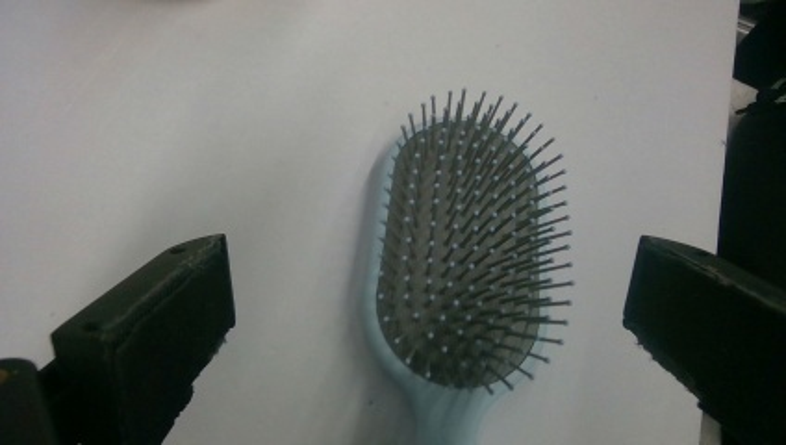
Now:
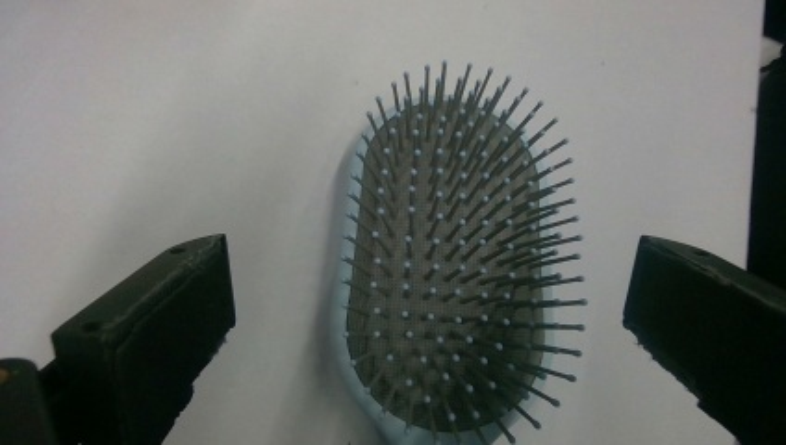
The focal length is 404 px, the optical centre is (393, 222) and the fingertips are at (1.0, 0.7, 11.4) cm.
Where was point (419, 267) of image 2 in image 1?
[437, 268]
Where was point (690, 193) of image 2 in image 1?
[669, 208]
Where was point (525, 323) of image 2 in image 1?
[523, 317]
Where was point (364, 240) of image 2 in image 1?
[393, 244]
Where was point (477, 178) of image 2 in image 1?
[489, 181]
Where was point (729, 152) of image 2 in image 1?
[702, 177]
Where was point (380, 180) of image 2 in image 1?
[409, 180]
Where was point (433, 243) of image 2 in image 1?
[451, 248]
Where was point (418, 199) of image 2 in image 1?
[440, 195]
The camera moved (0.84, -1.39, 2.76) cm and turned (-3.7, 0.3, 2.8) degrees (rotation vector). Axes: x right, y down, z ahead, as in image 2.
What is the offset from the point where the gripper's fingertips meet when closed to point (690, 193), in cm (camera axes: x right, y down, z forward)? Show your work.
Match in image 1: (669, 208)
Lens distortion: small
Corrected for the turn = (669, 208) rotated by (3.7, -0.3, -2.8) degrees = (666, 168)
Disparity in y = 168 - 193 = -25 px
Pixels from centre = 168 - 222 = -54 px
Depth = (focal length * move down - pixels from centre * move ahead) / disparity = (404 * (-1.39) - (-54) * 2.76) / (-25) = (-561.56 - (-149.04)) / (-25) = -412.52 / (-25) = 16.5 cm
Right of the camera ≈ 12.3 cm
Down from the camera ≈ -1.2 cm
From the fingertips = (right, down, depth) - fingertips = (12.3, -1.2, 16.5) - (1.0, 0.7, 11.4) = (11.3, -1.9, 5.1) cm
Between the fingers? no
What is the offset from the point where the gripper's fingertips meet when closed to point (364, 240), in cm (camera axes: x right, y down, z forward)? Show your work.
Match in image 1: (393, 244)
Lens distortion: small
Corrected for the turn = (393, 244) rotated by (3.7, -0.3, -2.8) degrees = (391, 218)
Disparity in x = 391 - 364 = 27 px
Pixels from centre = 391 - 393 = -2 px
Depth = (focal length * move right - pixels from centre * move ahead) / disparity = (404 * 0.84 - (-2) * 2.76) / 27 = (339.36 - (-5.52)) / 27 = 344.88 / 27 = 12.8 cm
Right of the camera = (x - centre x) * depth / focal length = (364 - 393) * 12.8 / 404 = -0.9 cm
Down from the camera = (y - centre y) * depth / focal length = (240 - 222) * 12.8 / 404 = 0.6 cm
From the fingertips = (right, down, depth) - fingertips = (-0.9, 0.6, 12.8) - (1.0, 0.7, 11.4) = (-1.9, -0.1, 1.4) cm
Between the fingers? maybe
